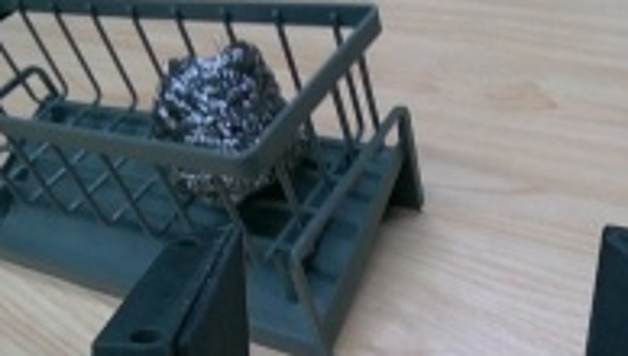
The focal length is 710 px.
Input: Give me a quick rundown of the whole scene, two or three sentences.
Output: A dark wire-style basket on a sloped tray base sits on a light wood-grain surface, with a shiny silver steel-wool scourer inside it. Two dark gripper fingers show at the bottom and right edges of the frame.
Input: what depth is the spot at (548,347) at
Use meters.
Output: 0.248 m
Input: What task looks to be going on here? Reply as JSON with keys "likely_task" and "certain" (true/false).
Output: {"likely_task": "putting a scourer into a basket or taking it out", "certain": false}
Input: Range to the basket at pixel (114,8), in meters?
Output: 0.337 m
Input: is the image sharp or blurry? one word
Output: Blurry
